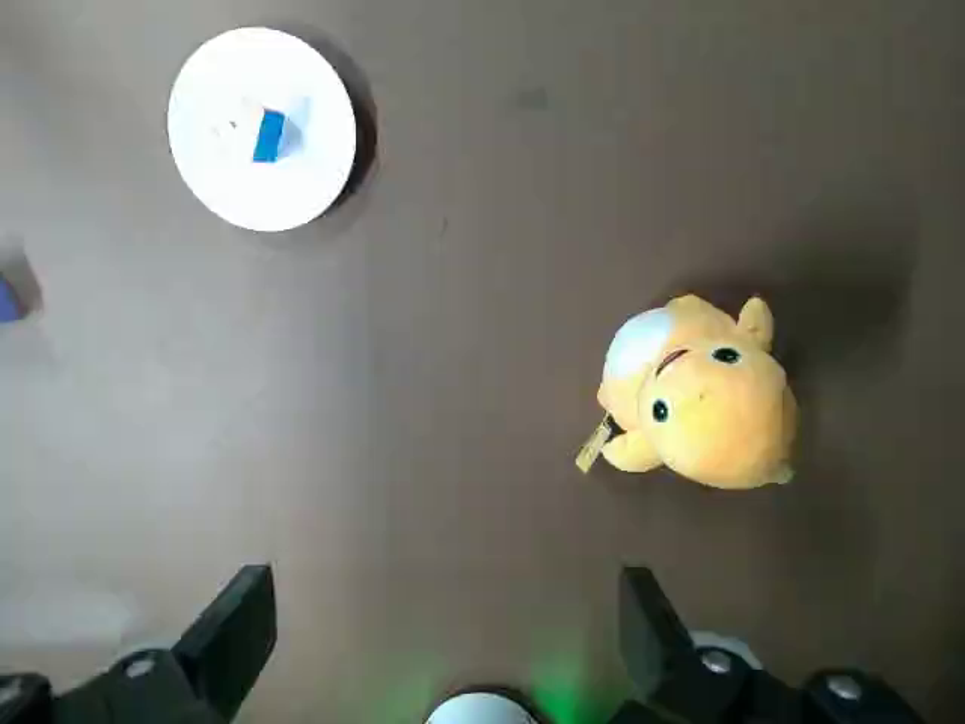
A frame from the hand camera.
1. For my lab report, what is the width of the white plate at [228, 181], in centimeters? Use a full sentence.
The white plate at [228, 181] is roughly 19.0 cm across.
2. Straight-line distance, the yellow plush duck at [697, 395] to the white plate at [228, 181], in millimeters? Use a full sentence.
The 3D distance between the yellow plush duck at [697, 395] and the white plate at [228, 181] comes to 484 mm.
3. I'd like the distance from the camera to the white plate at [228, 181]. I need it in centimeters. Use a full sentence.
The distance from the camera to the white plate at [228, 181] is 57.9 cm.
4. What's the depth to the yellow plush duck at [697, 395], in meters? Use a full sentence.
The z-distance from the camera to the yellow plush duck at [697, 395] is 0.403 m.
